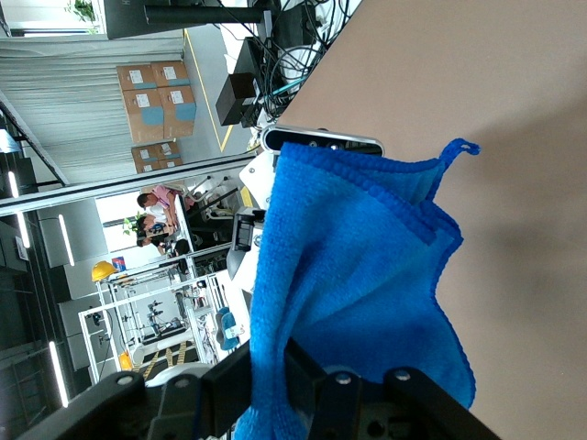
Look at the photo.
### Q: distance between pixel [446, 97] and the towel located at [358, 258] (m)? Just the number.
0.428

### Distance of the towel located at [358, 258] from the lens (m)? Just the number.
0.145

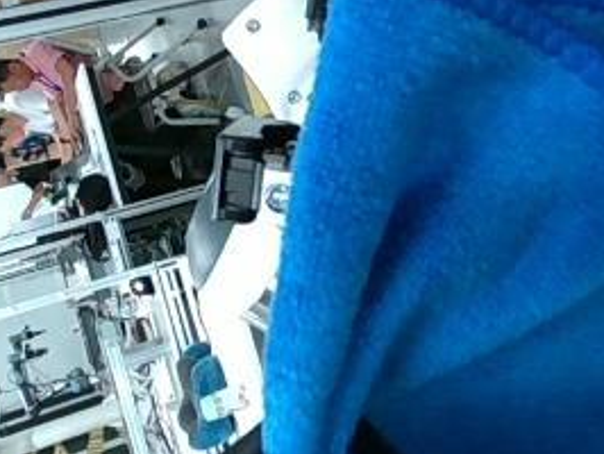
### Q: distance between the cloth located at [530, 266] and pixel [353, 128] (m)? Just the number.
0.039

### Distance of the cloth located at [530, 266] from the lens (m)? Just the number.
0.143

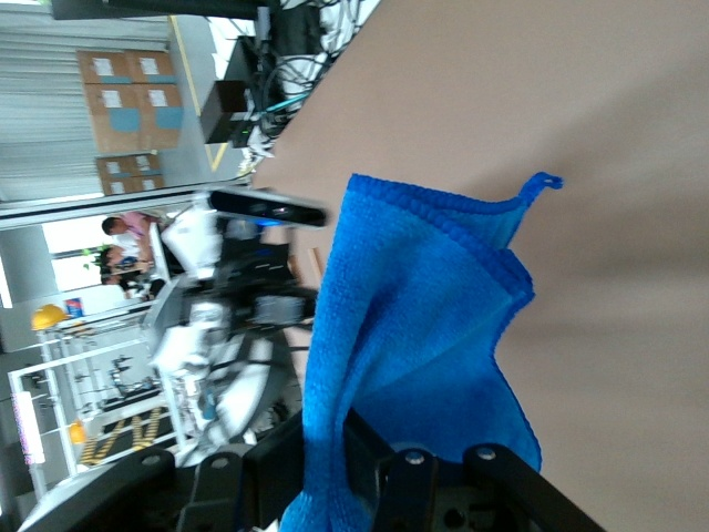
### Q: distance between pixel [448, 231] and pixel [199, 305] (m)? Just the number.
0.184

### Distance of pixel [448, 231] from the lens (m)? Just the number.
0.139

